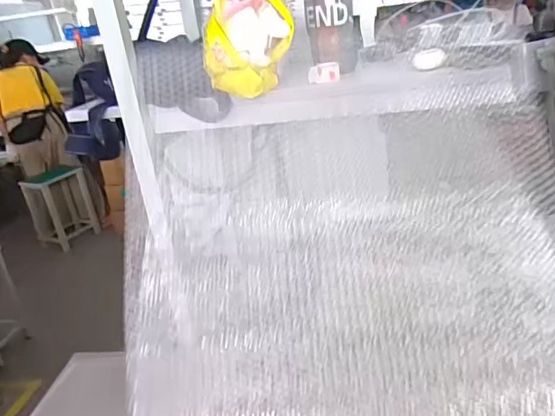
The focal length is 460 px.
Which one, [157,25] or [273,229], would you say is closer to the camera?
[273,229]

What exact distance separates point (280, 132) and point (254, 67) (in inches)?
11.26

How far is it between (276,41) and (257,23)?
0.123ft

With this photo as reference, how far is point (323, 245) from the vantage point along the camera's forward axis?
850mm

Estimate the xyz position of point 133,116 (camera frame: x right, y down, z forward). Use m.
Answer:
(-0.207, -0.132, 0.675)

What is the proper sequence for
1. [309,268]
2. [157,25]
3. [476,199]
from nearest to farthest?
[476,199]
[309,268]
[157,25]

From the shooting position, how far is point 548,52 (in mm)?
396

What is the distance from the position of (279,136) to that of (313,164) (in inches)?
3.57

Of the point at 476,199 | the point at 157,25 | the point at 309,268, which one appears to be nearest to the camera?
the point at 476,199

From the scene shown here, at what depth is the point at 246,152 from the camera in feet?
3.020

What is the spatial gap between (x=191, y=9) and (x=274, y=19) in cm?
35.8

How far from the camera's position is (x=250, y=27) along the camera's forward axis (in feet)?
2.006

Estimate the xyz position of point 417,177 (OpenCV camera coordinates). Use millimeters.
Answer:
(257, -55, 837)

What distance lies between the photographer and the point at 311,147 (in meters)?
0.888

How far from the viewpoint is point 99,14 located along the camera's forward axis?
2.050ft

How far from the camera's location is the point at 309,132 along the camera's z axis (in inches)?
35.23

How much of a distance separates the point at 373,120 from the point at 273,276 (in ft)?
1.175

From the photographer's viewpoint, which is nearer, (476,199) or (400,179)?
(476,199)

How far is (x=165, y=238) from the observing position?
0.770 metres

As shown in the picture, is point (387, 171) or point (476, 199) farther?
point (387, 171)

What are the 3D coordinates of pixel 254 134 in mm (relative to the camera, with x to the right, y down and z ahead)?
(-46, -146, 921)

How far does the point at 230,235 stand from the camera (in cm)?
88.9

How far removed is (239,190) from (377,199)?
267 millimetres
